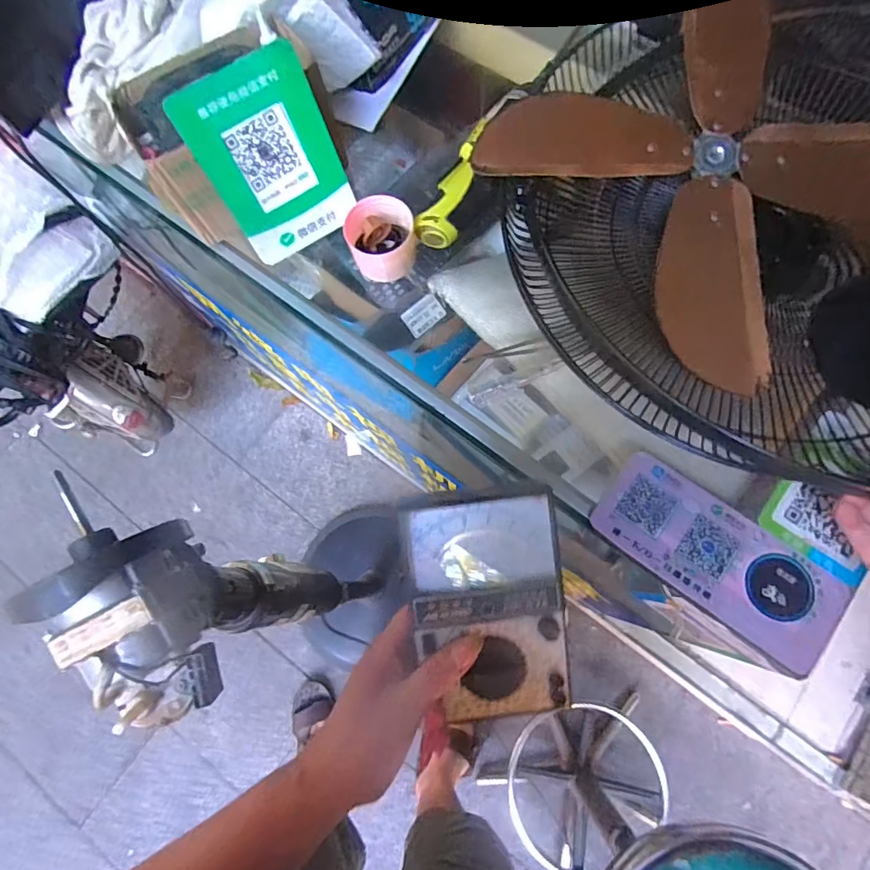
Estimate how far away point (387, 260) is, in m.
0.468
